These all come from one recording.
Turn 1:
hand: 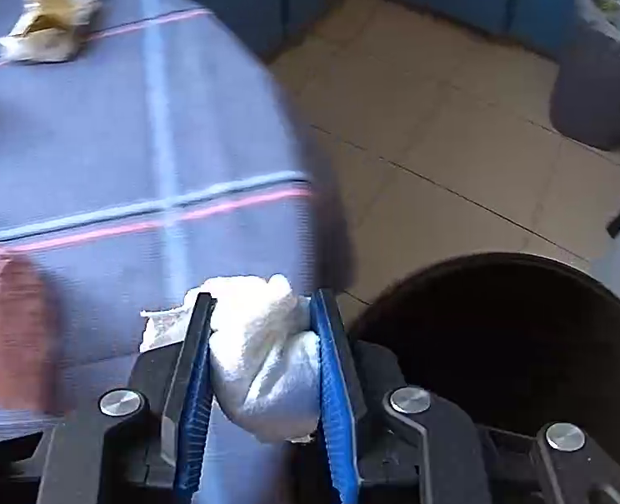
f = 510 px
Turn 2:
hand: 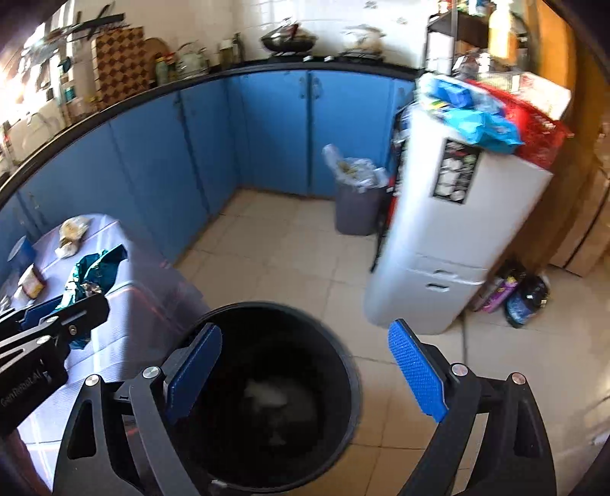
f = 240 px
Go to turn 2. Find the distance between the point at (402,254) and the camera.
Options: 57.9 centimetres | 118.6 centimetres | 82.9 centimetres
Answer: 57.9 centimetres
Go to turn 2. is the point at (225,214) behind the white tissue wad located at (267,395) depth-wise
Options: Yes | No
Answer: Yes
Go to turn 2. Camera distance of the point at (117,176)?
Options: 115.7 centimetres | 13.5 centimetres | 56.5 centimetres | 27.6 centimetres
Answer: 56.5 centimetres
